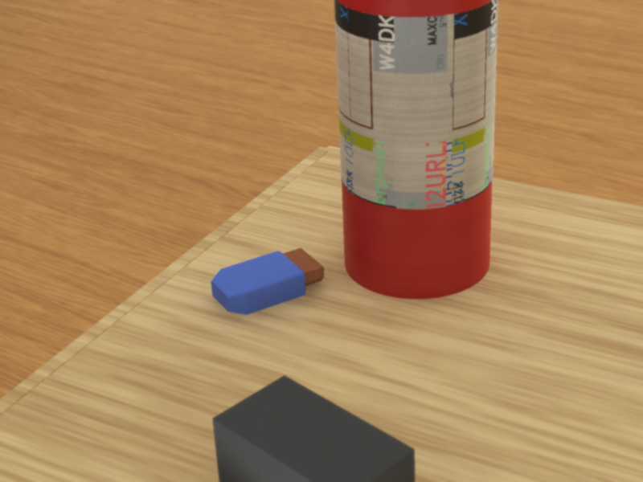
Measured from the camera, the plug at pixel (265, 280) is 469 mm away.
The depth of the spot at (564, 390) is 418 mm.
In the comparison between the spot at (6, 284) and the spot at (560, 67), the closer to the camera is the spot at (6, 284).
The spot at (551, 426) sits 400 mm from the camera.
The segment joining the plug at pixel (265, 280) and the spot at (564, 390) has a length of 123 mm.
